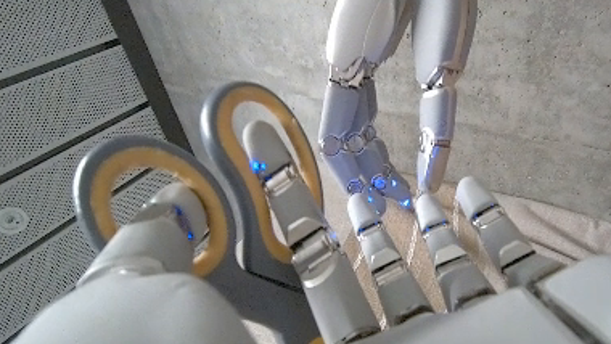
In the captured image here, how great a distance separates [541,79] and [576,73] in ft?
0.200

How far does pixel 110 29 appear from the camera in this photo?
1330 mm

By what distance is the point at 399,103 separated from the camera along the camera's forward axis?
2.948 feet

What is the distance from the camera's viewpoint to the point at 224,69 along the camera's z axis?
4.068ft

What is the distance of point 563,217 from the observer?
2.321 ft

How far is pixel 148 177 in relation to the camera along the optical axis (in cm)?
151.2

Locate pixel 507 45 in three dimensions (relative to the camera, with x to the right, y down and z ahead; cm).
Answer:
(39.8, -22.8, 67.7)

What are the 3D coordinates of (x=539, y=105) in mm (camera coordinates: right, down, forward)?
(481, -128, 684)

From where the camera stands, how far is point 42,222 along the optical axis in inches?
49.07

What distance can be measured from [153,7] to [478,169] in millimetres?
1086

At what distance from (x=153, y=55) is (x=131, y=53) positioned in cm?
7.5

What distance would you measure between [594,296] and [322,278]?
7.3 cm

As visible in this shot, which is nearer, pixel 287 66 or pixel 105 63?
pixel 287 66

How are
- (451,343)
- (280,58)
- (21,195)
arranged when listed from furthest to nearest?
1. (21,195)
2. (280,58)
3. (451,343)

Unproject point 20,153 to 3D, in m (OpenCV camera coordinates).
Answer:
(-0.782, -0.033, 1.187)

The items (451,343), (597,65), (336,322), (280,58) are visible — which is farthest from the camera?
(280,58)

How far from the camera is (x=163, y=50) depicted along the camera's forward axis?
1.370 meters

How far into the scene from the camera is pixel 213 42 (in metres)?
1.208

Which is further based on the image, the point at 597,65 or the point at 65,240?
the point at 65,240

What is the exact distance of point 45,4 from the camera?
119.5 cm

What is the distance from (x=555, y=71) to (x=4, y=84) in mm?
1348

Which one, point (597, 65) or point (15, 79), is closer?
point (597, 65)

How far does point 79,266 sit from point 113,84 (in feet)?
1.874
